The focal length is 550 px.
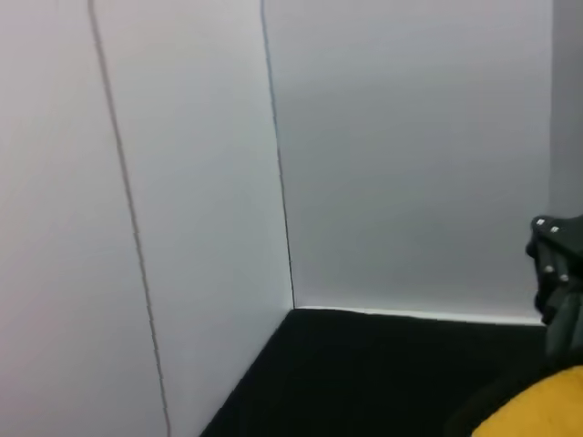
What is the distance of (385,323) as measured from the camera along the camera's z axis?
86.2 centimetres

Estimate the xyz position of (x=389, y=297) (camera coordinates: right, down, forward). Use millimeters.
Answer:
(172, 126, 920)

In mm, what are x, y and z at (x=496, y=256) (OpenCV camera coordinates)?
(322, 54, 855)

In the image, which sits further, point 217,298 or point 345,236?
point 345,236

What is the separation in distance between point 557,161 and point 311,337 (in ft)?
1.427

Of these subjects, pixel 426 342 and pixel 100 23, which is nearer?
pixel 100 23

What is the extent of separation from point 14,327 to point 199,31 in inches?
15.41

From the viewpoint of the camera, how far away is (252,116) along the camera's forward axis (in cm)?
79.2

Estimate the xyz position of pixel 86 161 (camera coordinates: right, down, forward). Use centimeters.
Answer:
(-16.2, -4.9, 45.8)

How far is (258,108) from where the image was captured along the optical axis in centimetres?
81.2

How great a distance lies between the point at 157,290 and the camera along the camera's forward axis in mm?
566

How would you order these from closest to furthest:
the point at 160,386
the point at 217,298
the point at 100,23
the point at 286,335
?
the point at 100,23, the point at 160,386, the point at 217,298, the point at 286,335

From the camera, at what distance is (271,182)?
872 mm

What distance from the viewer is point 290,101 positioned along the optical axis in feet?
2.793

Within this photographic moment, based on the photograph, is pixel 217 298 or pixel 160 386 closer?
pixel 160 386

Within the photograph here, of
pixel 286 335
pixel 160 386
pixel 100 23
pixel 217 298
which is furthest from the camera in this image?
pixel 286 335

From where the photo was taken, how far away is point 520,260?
848 mm

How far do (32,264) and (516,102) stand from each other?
2.153 feet

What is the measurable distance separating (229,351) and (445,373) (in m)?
0.282

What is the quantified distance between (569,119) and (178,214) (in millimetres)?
550

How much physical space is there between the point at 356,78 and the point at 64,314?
0.547 m

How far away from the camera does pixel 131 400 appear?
0.525 meters

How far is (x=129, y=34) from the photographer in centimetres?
51.1
